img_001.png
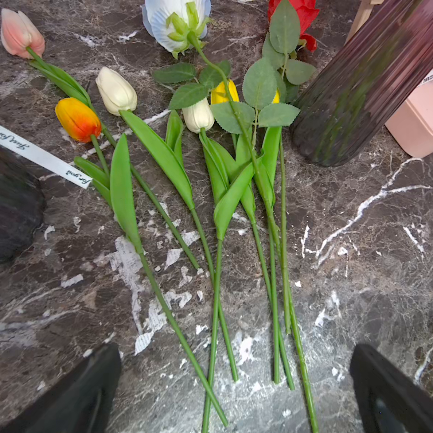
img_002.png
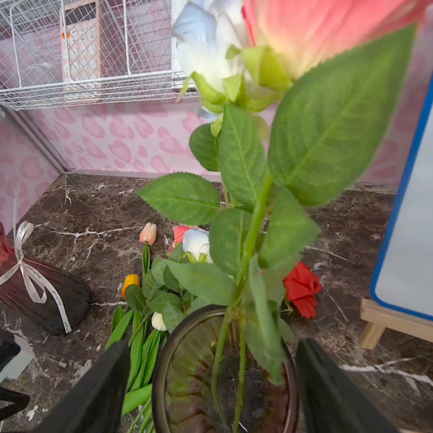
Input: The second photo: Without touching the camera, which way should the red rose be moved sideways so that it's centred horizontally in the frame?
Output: Left
